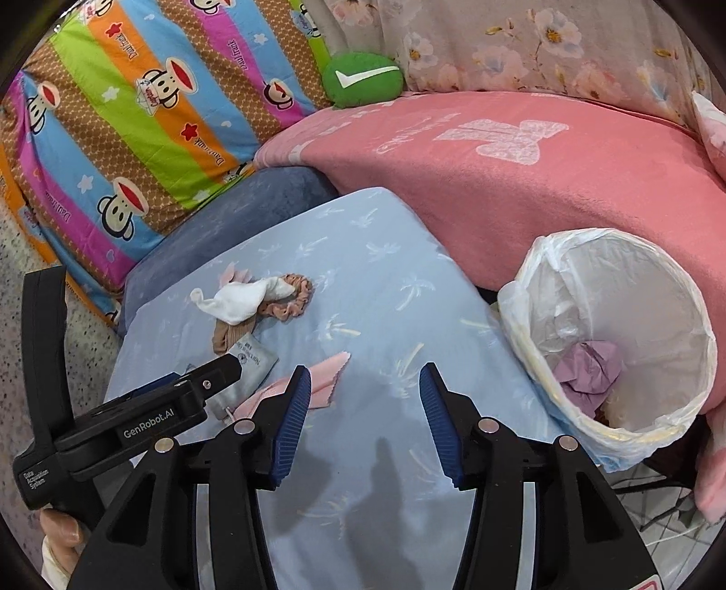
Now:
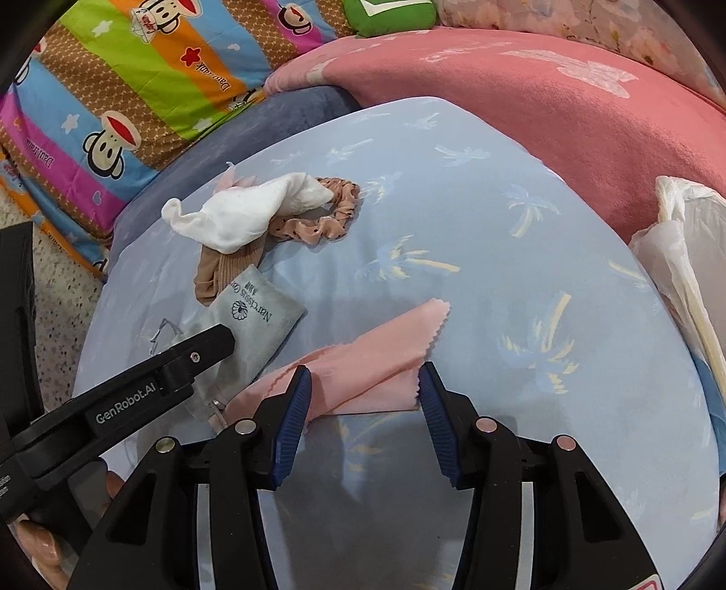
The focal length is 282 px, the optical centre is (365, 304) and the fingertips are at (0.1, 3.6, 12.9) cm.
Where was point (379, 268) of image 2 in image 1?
[318, 334]
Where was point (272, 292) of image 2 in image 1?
[260, 348]
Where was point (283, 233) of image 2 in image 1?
[266, 313]
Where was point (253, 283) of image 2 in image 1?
[249, 343]
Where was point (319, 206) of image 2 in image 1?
[286, 296]
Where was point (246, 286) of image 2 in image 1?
[245, 344]
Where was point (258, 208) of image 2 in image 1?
[251, 299]
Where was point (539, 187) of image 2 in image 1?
[428, 270]
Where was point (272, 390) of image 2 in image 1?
[270, 392]
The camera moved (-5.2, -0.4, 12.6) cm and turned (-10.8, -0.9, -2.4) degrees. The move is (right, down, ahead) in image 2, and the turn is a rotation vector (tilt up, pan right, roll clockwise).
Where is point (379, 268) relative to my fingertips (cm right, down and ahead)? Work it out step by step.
Match in image 1: (318, 334)
Lens distortion: small
With the camera's turn undone = (318, 334) rotated by (10.8, 0.9, 2.4) degrees = (323, 279)
Shift in x = 323 − 379 = -56 px
Pixels from centre = 323 − 365 = -42 px
Depth = (focal length × move right − pixels from centre × move ahead) ÷ shift = (282 × (-5.2) − (-42) × 12.6) ÷ (-56) = (-1466.4 − (-529.2)) ÷ (-56) = -937.2 ÷ (-56) = 16.7 cm
Right of the camera = (x − centre x) × depth ÷ focal length = (379 − 365) × 16.7 ÷ 282 = 0.8 cm
Down from the camera = (y − centre y) × depth ÷ focal length = (268 − 304) × 16.7 ÷ 282 = -2.1 cm
Offset = (right, down, depth) − fingertips = (0.8, -2.1, 16.7) − (0.1, 3.6, 12.9) = (0.7, -5.7, 3.8) cm
Would the fingertips close on that exact spot? no
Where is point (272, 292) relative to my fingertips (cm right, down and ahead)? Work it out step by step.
Match in image 1: (260, 348)
Lens distortion: small
With the camera's turn undone = (260, 348) rotated by (10.8, 0.9, 2.4) degrees = (265, 290)
Shift in x = 265 − 272 = -7 px, too small to triangulate
Depth ≈ 16.7 cm
Right of the camera ≈ -5.7 cm
Down from the camera ≈ -0.7 cm
Offset = (right, down, depth) − fingertips = (-5.7, -0.7, 16.7) − (0.1, 3.6, 12.9) = (-5.8, -4.3, 3.8) cm
Would the fingertips close on that exact spot? no
